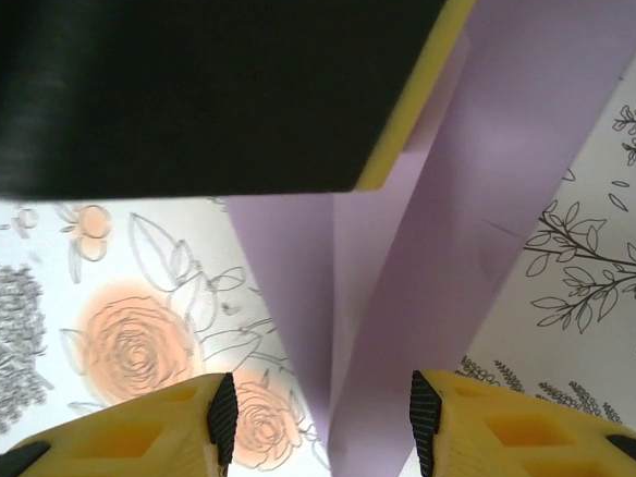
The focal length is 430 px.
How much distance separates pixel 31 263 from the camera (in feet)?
0.45

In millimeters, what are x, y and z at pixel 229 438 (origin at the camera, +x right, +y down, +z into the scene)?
(-18, 41, 88)

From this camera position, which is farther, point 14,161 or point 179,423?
point 179,423

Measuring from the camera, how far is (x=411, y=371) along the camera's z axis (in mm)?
116

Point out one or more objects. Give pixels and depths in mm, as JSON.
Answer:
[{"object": "paper plane", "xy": [403, 295], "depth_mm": 115}]

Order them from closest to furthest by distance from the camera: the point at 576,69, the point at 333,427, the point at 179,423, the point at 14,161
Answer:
the point at 14,161 < the point at 179,423 < the point at 576,69 < the point at 333,427

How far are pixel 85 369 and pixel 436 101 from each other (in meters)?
0.13

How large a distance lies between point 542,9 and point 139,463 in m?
0.13

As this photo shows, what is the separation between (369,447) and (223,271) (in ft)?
0.21

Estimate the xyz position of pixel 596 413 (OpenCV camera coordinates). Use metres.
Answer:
(0.071, 0.045, 0.108)

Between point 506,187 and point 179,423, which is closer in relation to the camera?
point 179,423

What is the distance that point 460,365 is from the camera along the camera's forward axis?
11.4 centimetres

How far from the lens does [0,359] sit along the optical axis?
143mm

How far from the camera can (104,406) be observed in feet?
0.45

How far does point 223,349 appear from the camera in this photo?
0.415 feet

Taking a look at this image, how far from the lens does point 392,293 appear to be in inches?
4.54

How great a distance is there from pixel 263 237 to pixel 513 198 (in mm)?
67

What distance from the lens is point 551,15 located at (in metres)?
0.10
